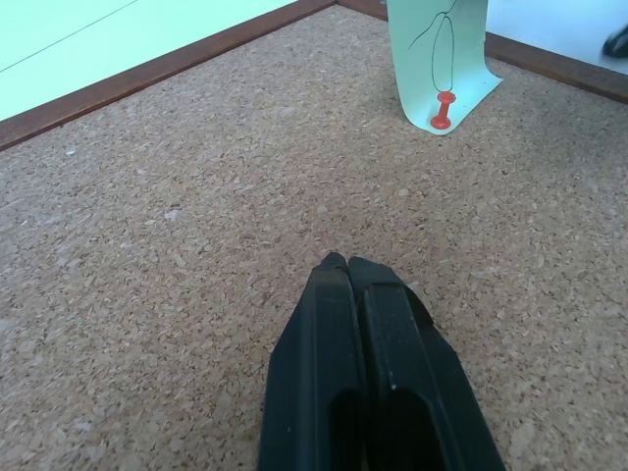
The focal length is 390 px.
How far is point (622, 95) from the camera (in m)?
0.152
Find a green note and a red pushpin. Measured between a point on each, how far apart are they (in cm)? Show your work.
Green note: at (437, 34), depth ≈ 14.1 cm
Red pushpin: at (439, 122), depth ≈ 14.6 cm
Offset across the image ≈ 3.1 cm
Depth offset = 14.6 - 14.1 = 0.5 cm
Straight-line distance = √(offset across the image² + depth offset²) = √(3.1² + 0.5²) = 3.1 cm
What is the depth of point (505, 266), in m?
0.106
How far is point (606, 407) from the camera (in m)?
0.083
